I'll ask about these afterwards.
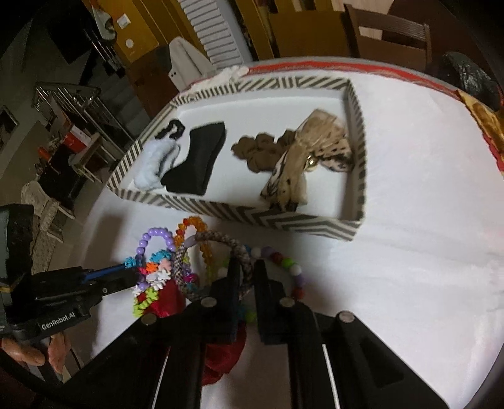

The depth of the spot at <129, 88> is 208.2 centimetres.
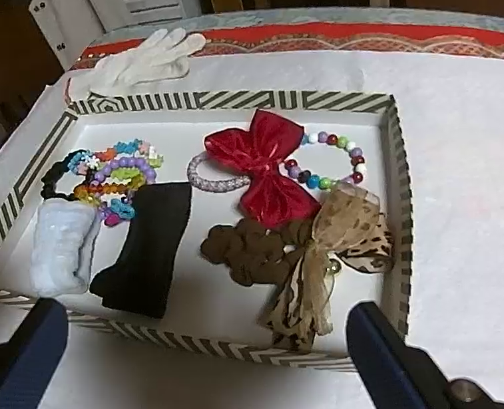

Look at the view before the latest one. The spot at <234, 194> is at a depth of 19.7 centimetres.
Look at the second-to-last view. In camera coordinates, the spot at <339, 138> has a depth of 16.2 centimetres.
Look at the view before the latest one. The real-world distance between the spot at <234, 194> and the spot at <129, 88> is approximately 318.5 centimetres.
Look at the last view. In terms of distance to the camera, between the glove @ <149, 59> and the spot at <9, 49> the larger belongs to the spot at <9, 49>.
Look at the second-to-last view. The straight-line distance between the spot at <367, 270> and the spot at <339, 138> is 12.4 centimetres.
